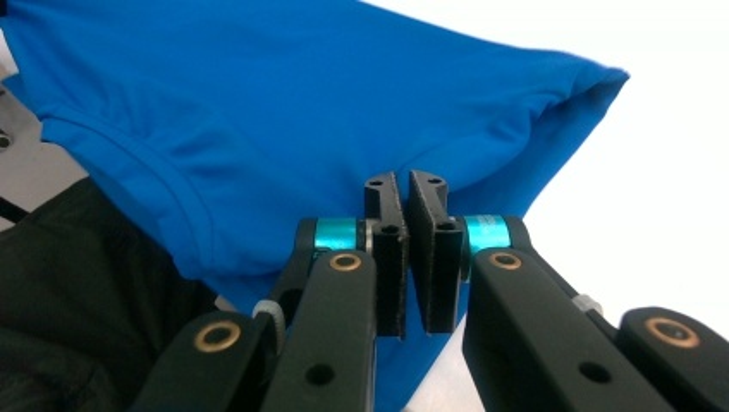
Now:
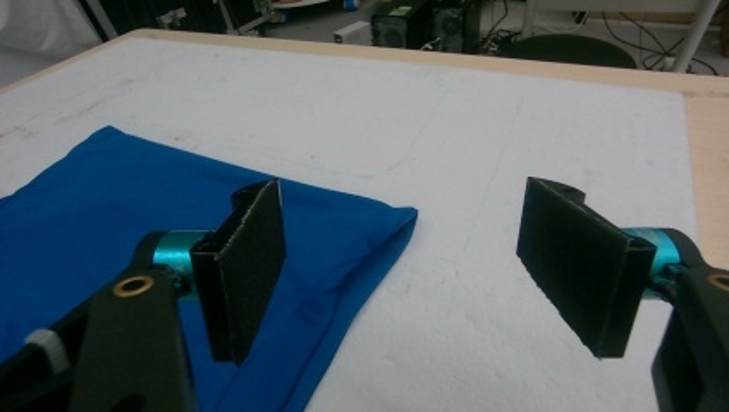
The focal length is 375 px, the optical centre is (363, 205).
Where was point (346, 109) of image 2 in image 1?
out of view
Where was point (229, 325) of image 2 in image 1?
on the gripper
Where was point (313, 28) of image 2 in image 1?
out of view
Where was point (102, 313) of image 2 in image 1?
on the gripper
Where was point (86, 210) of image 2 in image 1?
out of view
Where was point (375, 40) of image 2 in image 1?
out of view
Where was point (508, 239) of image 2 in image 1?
out of view
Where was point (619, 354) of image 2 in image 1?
on the gripper
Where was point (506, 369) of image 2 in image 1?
out of view
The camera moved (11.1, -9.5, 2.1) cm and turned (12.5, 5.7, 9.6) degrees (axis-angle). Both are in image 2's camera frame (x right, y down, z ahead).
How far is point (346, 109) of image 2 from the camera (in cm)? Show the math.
Same point in image 1: out of view, so can't triangulate
Depth by eye ≈ 37.4 cm
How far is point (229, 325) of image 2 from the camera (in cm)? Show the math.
Same point in image 1: it moves with the camera, so can't triangulate
Depth by eye ≈ 7.5 cm
